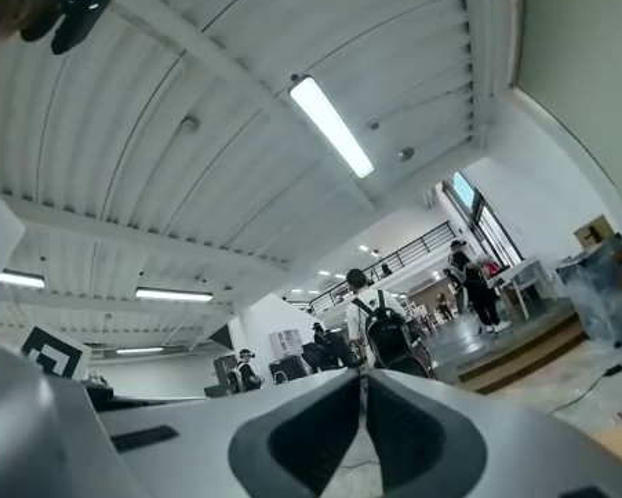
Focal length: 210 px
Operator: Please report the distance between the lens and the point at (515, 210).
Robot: 2.21 m
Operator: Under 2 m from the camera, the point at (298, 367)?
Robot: no
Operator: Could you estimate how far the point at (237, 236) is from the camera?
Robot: 2.84 m
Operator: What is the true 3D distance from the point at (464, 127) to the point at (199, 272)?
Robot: 4.37 m
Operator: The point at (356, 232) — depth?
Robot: 3.18 m
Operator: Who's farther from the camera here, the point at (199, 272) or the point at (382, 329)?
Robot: the point at (199, 272)
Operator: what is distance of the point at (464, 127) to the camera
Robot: 2.10 m
